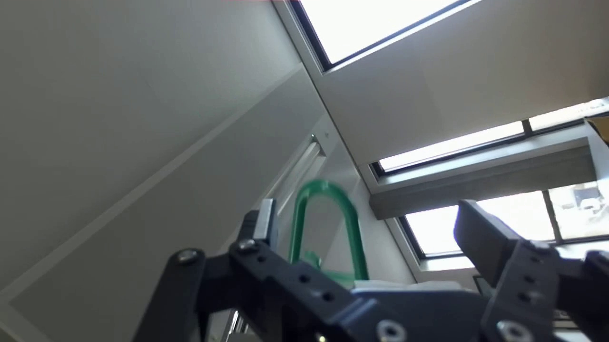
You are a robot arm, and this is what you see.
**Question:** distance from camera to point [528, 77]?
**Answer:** about 286.4 centimetres

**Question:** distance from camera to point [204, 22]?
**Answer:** about 237.0 centimetres

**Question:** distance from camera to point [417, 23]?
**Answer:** about 311.0 centimetres

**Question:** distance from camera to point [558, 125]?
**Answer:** about 320.8 centimetres

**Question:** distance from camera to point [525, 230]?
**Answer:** about 393.6 centimetres

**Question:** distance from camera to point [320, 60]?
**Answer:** about 355.7 centimetres

